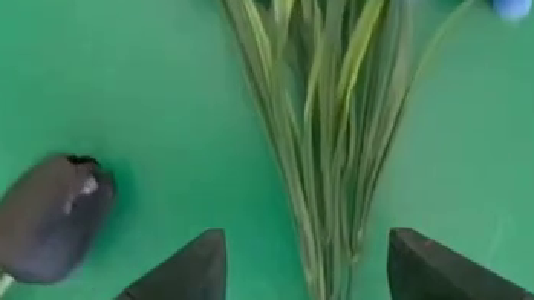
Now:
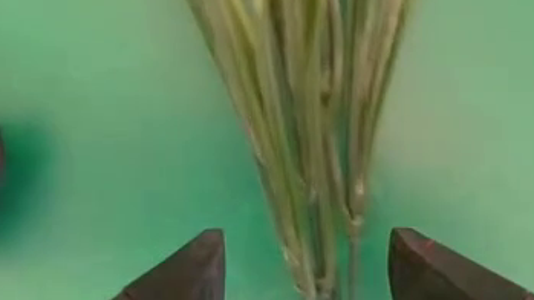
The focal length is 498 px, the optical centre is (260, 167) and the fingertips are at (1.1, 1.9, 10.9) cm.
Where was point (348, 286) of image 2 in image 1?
out of view
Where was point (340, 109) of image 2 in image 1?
[350, 179]
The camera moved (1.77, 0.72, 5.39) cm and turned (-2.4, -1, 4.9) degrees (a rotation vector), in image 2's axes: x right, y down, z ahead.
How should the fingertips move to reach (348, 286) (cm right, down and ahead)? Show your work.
Match in image 1: out of view, so can't triangulate
Depth ≈ 12.2 cm
Right of the camera = (x − centre x) × depth ÷ focal length = (348 − 260) × 12.2 ÷ 498 = 2.2 cm
Down from the camera = (y − centre y) × depth ÷ focal length = (286 − 167) × 12.2 ÷ 498 = 2.9 cm
From the fingertips = (right, down, depth) − fingertips = (2.2, 2.9, 12.2) − (1.1, 1.9, 10.9) = (1.1, 1.0, 1.3) cm
Between the fingers? maybe
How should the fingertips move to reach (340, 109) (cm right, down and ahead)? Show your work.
Match in image 1: (350, 179)
Lens distortion: small
With the camera's turn undone = (350, 179) rotated by (2.4, 1, -4.9) degrees = (359, 150)
Shift in y = 150 − 109 = 41 px
Pixels from centre = 150 − 167 = -17 px
Depth = (focal length × move down − pixels from centre × move ahead) ÷ shift = (498 × 0.72 − (-17) × 5.39) ÷ 41 = (358.56 − (-91.63)) ÷ 41 = 450.19 ÷ 41 = 11.0 cm
Right of the camera = (x − centre x) × depth ÷ focal length = (340 − 260) × 11.0 ÷ 498 = 1.8 cm
Down from the camera = (y − centre y) × depth ÷ focal length = (109 − 167) × 11.0 ÷ 498 = -1.3 cm
From the fingertips = (right, down, depth) − fingertips = (1.8, -1.3, 11.0) − (1.1, 1.9, 10.9) = (0.7, -3.2, 0.1) cm
Between the fingers? no
